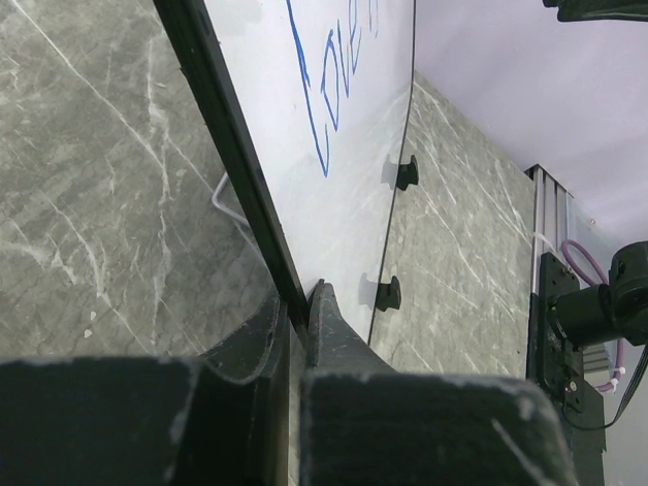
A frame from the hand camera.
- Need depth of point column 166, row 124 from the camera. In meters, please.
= 0.312
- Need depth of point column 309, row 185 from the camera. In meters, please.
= 0.134
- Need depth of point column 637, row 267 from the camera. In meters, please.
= 0.398
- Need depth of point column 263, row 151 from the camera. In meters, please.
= 0.096
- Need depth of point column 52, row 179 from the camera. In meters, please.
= 0.250
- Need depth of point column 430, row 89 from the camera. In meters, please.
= 0.577
